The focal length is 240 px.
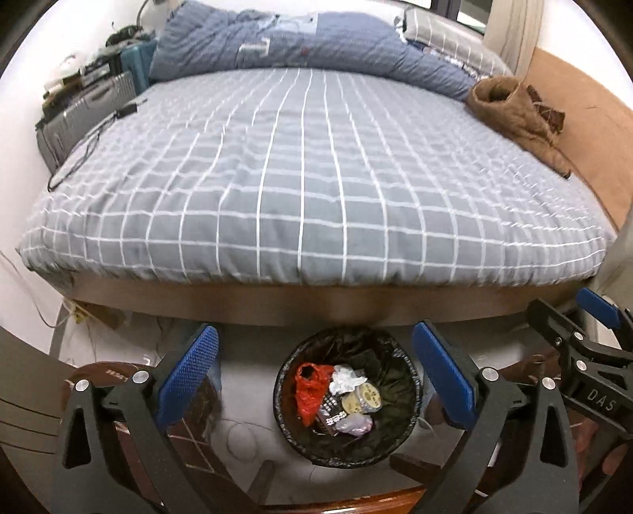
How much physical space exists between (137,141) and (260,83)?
0.457 meters

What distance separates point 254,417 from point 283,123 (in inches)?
28.19

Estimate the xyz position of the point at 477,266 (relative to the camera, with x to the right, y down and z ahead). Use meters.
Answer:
(0.220, 0.009, 0.275)

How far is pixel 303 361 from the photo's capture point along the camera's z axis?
0.463 metres

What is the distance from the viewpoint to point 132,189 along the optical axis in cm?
26.4

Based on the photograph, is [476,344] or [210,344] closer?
[210,344]

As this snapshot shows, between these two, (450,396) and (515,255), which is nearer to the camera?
(450,396)

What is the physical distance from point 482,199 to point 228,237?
374 millimetres

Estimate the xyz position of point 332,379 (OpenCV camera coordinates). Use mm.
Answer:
(40, 269, 499)

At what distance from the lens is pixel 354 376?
1.719ft

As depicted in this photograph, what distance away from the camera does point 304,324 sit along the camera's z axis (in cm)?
44.9

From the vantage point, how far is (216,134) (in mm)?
358

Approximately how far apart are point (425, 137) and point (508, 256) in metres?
0.299

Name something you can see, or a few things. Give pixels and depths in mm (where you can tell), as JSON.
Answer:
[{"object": "bed", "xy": [316, 177], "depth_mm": 300}, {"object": "brown garment", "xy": [515, 114]}, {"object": "round trash bin", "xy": [278, 396], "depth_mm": 379}, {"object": "blue quilt", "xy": [296, 44]}, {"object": "red plastic bag", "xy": [310, 392], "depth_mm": 479}]

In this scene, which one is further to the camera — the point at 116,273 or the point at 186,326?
the point at 186,326

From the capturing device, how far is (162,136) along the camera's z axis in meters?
0.353

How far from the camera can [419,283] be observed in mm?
285

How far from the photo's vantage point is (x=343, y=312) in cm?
40.2
